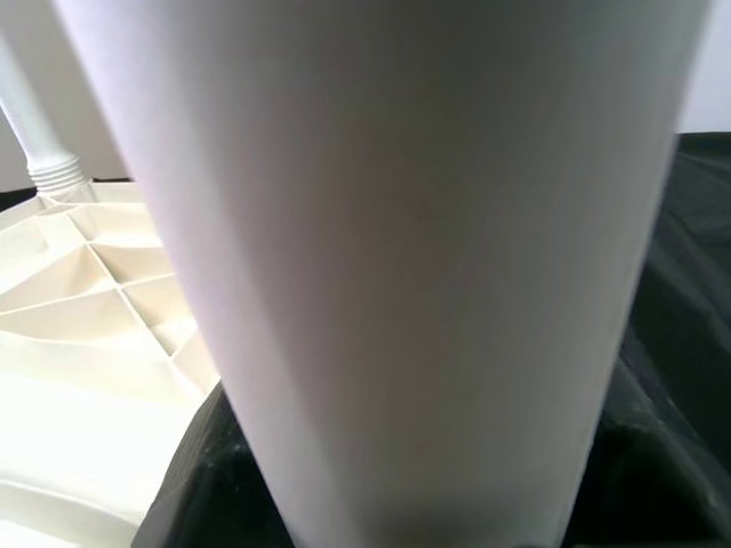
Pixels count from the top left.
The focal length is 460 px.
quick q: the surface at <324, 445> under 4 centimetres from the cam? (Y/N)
N
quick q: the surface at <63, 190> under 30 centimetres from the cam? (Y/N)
N
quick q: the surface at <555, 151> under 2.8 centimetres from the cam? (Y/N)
N
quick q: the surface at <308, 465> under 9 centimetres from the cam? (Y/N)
Y
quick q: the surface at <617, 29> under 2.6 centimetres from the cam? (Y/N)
N
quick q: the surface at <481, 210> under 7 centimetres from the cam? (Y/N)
Y
